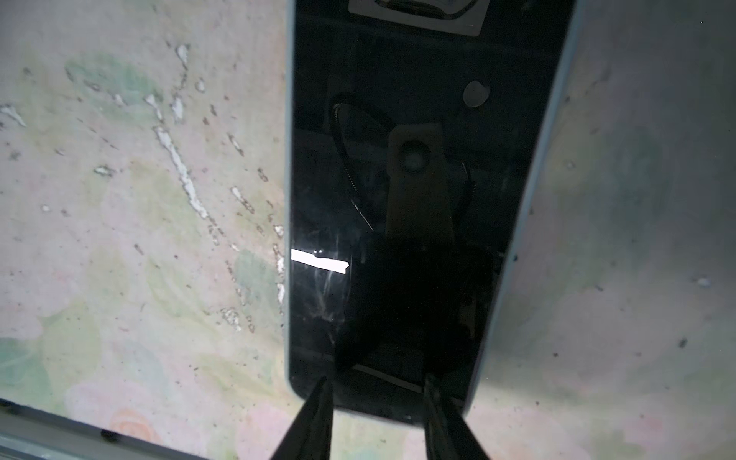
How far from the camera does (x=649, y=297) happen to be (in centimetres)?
9.1

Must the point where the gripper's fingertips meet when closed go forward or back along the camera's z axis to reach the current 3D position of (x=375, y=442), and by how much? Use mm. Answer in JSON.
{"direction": "forward", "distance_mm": 30}

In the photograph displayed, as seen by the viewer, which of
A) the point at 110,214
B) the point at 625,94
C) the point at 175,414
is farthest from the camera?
the point at 175,414

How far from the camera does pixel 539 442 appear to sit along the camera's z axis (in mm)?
114

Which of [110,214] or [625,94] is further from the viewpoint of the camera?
[110,214]

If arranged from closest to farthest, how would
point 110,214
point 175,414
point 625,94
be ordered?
point 625,94, point 110,214, point 175,414

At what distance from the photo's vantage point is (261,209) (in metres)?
0.097

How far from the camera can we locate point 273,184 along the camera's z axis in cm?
9.4

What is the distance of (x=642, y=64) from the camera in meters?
0.073

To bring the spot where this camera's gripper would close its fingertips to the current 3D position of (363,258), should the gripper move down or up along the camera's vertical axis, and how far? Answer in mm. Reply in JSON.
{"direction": "up", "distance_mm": 45}

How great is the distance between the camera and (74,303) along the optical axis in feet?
0.393

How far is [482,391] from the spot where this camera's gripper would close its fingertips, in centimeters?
5.0

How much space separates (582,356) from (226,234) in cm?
14.5

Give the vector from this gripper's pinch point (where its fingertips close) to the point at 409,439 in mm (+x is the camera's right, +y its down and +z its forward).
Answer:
(17, 36, 28)

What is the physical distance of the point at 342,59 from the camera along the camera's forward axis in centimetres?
8.0

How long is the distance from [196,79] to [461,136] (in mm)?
89

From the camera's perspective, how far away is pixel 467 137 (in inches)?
3.09

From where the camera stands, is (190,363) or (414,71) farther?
(190,363)

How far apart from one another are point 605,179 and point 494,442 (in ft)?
0.363

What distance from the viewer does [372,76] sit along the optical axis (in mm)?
79

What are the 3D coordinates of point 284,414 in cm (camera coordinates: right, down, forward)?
(-4.4, 7.9, 12.6)

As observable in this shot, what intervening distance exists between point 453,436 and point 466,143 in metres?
0.076

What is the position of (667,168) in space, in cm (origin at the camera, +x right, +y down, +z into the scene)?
(9.0, -2.1, 7.9)

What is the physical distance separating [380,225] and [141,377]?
0.142 metres

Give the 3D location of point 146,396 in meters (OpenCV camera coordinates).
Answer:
(-0.117, 0.074, 0.132)

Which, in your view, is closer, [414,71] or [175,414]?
[414,71]

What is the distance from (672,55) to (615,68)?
0.046 feet
